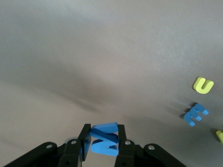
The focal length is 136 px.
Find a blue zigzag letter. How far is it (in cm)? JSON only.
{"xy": [105, 142], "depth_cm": 14.6}
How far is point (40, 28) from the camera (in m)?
0.21
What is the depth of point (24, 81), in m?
0.24
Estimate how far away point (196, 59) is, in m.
0.21
